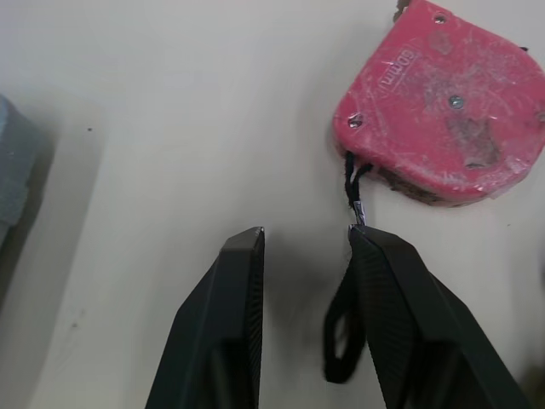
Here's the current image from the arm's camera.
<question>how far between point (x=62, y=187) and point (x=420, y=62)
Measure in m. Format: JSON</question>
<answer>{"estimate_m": 0.128}</answer>
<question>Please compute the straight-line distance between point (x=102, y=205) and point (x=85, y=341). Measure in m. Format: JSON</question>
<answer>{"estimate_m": 0.044}</answer>
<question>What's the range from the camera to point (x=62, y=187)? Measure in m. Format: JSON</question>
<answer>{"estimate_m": 0.116}</answer>
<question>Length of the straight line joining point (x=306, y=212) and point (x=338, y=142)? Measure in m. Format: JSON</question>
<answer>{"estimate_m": 0.025}</answer>
